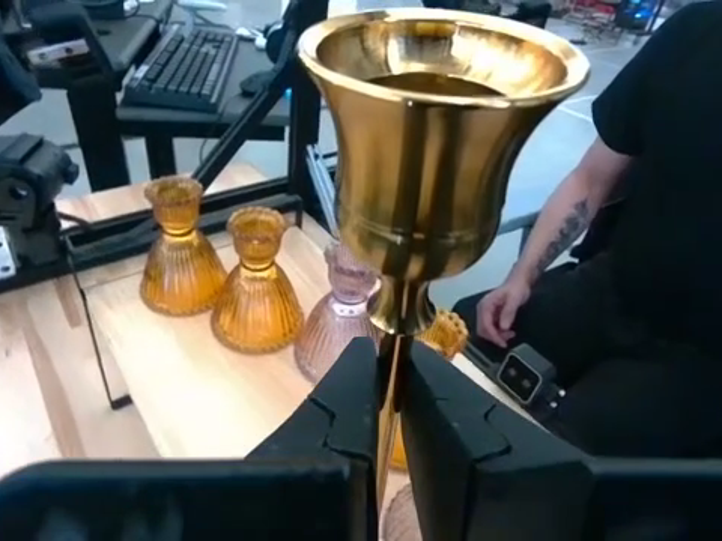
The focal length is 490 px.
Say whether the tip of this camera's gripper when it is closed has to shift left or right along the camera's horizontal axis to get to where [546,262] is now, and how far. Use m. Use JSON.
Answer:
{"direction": "right", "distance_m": 0.343}

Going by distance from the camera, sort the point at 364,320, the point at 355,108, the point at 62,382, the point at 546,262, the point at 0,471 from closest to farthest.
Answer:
1. the point at 355,108
2. the point at 364,320
3. the point at 0,471
4. the point at 62,382
5. the point at 546,262

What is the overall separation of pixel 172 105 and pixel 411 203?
898 mm

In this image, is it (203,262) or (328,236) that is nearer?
(203,262)

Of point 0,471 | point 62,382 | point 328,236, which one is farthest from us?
point 328,236

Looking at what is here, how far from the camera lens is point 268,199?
762mm

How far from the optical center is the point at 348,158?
0.080m

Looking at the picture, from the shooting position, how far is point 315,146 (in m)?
0.720

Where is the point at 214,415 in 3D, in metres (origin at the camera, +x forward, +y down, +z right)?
(0.299, 0.090, -0.092)

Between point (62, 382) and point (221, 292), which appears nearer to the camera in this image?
point (221, 292)

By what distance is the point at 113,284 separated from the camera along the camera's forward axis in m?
0.382

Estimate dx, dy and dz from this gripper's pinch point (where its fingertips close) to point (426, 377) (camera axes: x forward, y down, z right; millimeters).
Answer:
(-25, -1, 5)

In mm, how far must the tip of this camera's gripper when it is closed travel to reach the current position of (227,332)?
259

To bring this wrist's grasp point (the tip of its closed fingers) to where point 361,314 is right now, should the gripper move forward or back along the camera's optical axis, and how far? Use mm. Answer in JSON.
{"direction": "forward", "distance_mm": 212}

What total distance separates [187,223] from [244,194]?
418mm

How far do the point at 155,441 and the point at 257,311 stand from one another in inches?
4.12

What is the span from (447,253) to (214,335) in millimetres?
302

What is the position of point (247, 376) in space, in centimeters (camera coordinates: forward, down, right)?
(32.9, 7.2, -7.8)

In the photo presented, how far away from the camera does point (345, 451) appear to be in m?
0.060

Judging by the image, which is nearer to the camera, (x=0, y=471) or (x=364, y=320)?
(x=364, y=320)

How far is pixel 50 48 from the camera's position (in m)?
0.389

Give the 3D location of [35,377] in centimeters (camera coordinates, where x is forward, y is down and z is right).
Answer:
(47.2, 10.8, -32.7)

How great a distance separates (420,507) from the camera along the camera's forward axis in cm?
8.4

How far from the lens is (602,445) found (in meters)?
0.762

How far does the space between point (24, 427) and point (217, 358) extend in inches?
9.50

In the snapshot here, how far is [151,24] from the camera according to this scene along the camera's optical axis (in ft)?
3.352

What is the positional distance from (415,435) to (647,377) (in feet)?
2.854
